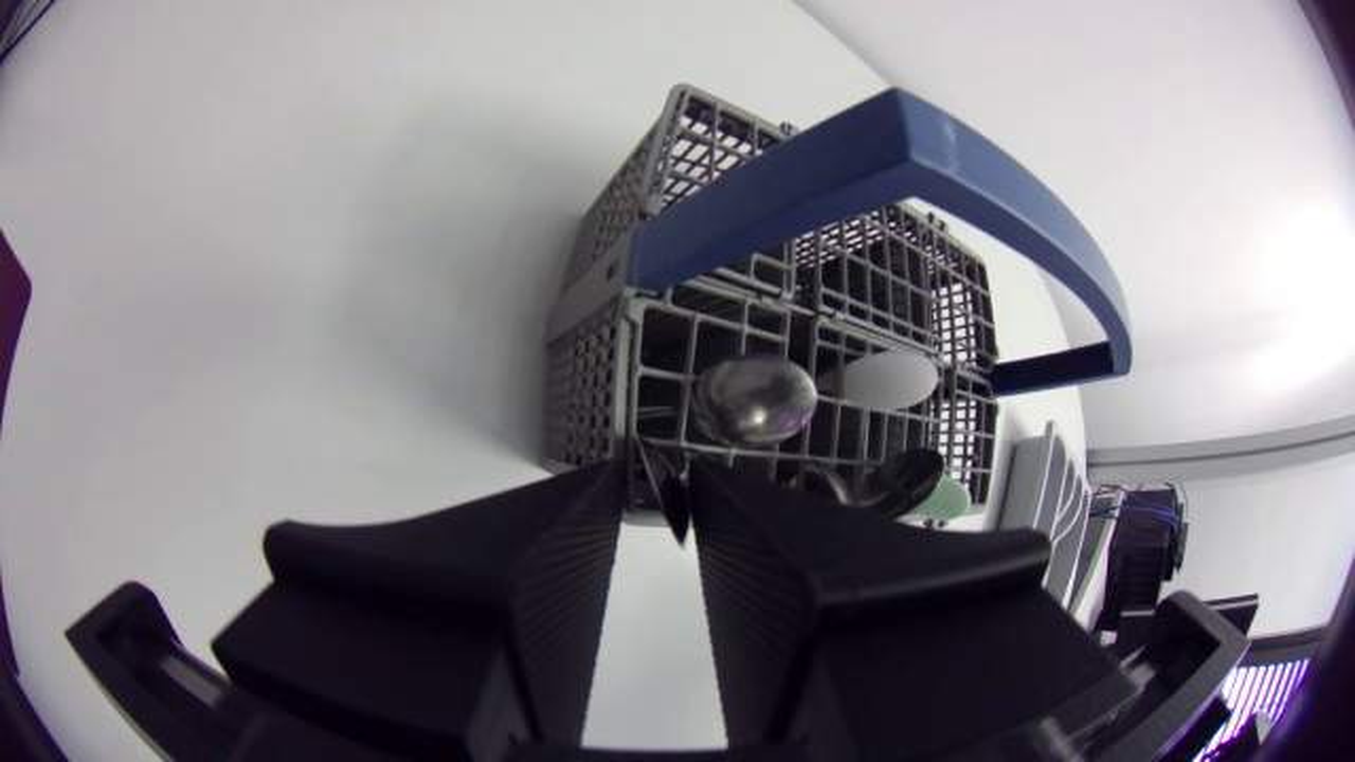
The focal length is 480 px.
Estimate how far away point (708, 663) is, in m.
0.252
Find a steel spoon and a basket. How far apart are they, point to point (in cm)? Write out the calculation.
Steel spoon: at (756, 398), depth ≈ 12.2 cm
Basket: at (615, 363), depth ≈ 12.9 cm
Difference in the image plane ≈ 3.8 cm
Depth difference = 12.9 − 12.2 = 0.7 cm
Straight-line distance = √(difference in the image plane² + depth difference²) = √(3.8² + 0.7²) = 3.9 cm
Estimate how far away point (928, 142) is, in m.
0.064
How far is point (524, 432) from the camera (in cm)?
23.0
